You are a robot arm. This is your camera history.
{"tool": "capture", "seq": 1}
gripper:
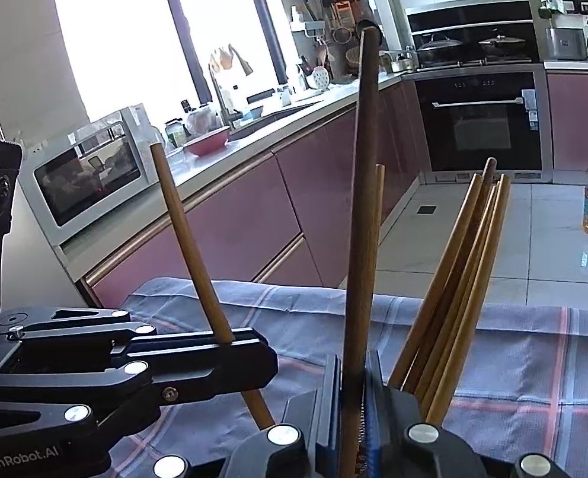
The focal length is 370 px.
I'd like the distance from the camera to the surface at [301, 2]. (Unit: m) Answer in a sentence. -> The depth of the surface at [301, 2] is 2.11 m.
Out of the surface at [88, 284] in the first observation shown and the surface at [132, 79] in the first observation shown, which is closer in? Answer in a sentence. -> In the depth comparison of the surface at [88, 284] in the first observation shown and the surface at [132, 79] in the first observation shown, the closer one is the surface at [88, 284] in the first observation shown.
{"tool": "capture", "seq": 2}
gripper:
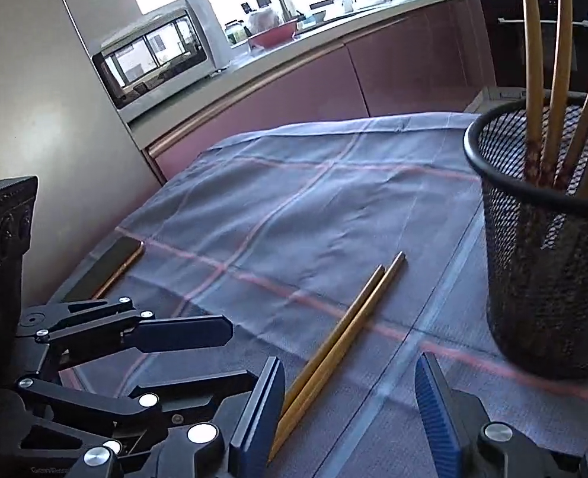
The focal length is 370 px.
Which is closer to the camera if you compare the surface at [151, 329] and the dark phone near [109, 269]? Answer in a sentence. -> Looking at the surface at [151, 329] and the dark phone near [109, 269], the camera sits closer to the surface at [151, 329].
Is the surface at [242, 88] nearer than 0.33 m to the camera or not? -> no
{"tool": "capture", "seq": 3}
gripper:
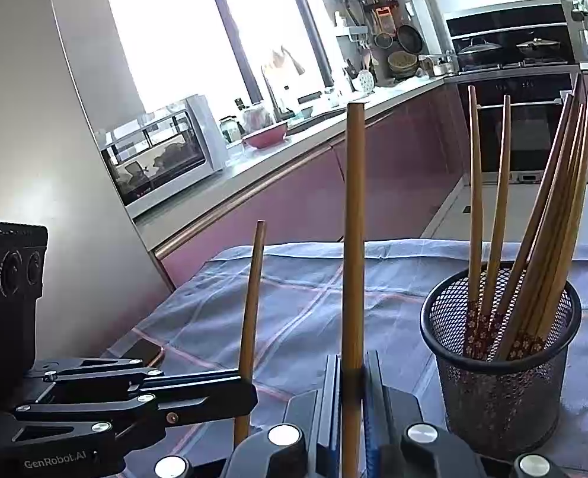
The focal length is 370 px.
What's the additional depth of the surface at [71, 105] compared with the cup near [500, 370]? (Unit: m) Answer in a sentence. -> The additional distance from the camera to the surface at [71, 105], beyond the cup near [500, 370], is 0.39 m.
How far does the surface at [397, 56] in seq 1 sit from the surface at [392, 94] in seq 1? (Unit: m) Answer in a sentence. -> distance from the surface at [392, 94] in seq 1 to the surface at [397, 56] in seq 1 is roughly 0.57 m
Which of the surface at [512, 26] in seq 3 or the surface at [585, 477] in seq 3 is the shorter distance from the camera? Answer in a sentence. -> The surface at [512, 26] in seq 3 and the surface at [585, 477] in seq 3 differ in depth, and the closer of them is the surface at [585, 477] in seq 3.
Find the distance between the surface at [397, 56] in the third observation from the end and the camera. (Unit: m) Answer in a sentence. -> The estimated depth of the surface at [397, 56] in the third observation from the end from the camera is 2.32 m.
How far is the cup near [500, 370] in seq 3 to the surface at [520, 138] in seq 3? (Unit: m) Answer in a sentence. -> The 3D distance between the cup near [500, 370] in seq 3 and the surface at [520, 138] in seq 3 comes to 2.33 m.
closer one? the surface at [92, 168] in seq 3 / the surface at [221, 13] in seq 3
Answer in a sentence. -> Measured from the camera, the closer of the surface at [92, 168] in seq 3 and the surface at [221, 13] in seq 3 is the surface at [92, 168] in seq 3.
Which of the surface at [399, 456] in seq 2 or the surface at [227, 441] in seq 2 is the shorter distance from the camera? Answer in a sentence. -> Between the surface at [227, 441] in seq 2 and the surface at [399, 456] in seq 2, the nearer to the camera turns out to be the surface at [227, 441] in seq 2.
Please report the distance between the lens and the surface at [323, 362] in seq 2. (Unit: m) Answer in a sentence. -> The camera sees the surface at [323, 362] in seq 2 at a depth of 0.18 m.
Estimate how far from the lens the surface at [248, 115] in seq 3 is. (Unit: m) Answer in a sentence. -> The surface at [248, 115] in seq 3 lies at roughly 1.56 m from the camera.
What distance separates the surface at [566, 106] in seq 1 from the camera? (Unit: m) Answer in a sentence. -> The distance from the camera to the surface at [566, 106] in seq 1 is 1.55 m.
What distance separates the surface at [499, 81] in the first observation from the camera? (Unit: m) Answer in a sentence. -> The distance between the lens and the surface at [499, 81] in the first observation is 1.74 m.
